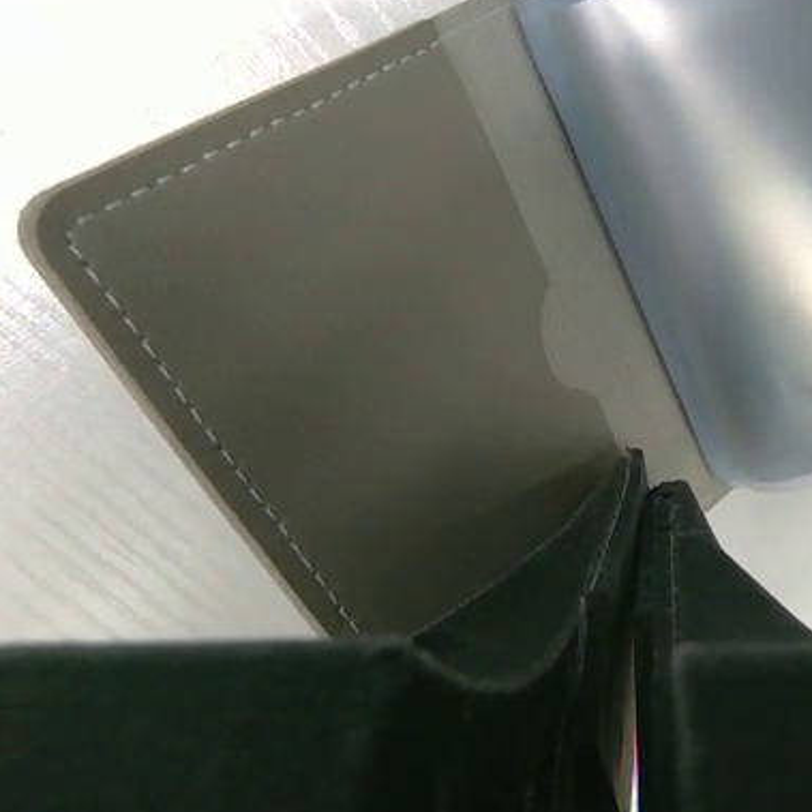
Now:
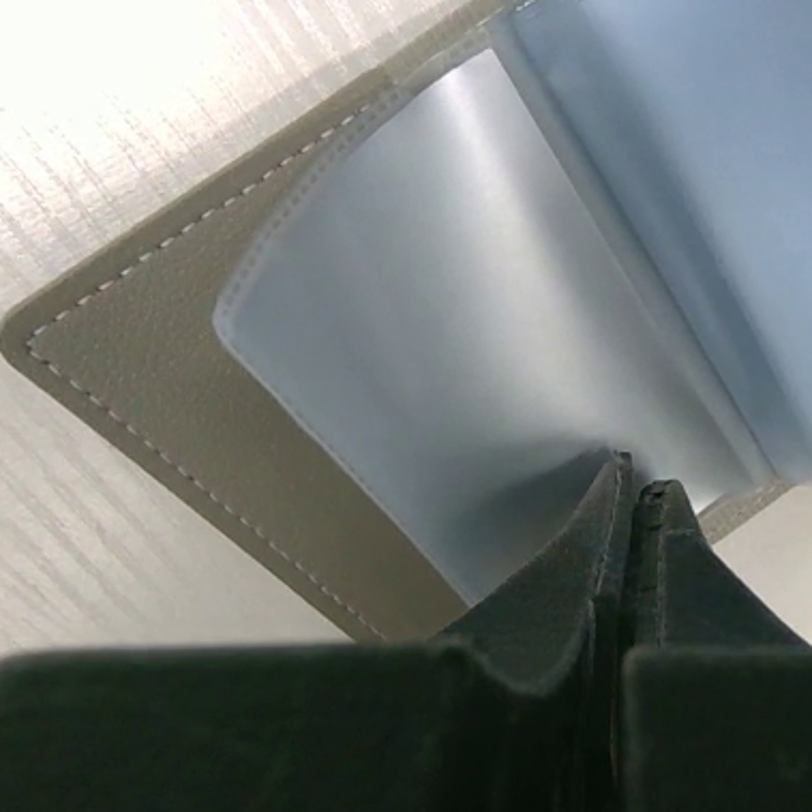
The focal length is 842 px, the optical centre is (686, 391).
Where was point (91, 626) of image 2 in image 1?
hidden
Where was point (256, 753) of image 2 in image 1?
on the gripper
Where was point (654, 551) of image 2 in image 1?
on the gripper
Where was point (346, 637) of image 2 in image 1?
hidden
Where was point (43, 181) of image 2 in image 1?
out of view
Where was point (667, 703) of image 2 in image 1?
on the gripper
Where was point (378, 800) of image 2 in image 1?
on the gripper
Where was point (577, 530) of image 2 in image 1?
on the gripper
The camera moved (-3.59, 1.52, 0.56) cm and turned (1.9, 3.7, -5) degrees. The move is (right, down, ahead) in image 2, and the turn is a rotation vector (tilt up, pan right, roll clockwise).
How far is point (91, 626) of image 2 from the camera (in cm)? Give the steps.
Same point in image 1: hidden, so can't triangulate
Depth: about 13.0 cm
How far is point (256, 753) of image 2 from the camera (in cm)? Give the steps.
Same point in image 1: it moves with the camera, so can't triangulate
Depth: about 3.1 cm
